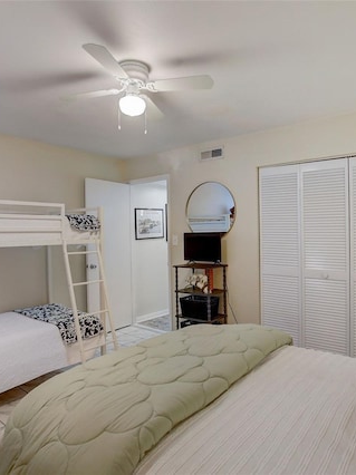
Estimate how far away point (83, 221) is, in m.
3.063
